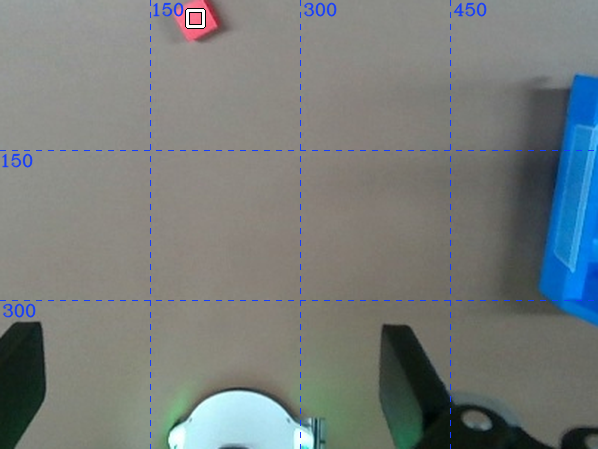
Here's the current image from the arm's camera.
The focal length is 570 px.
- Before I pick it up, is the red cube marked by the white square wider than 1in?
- yes
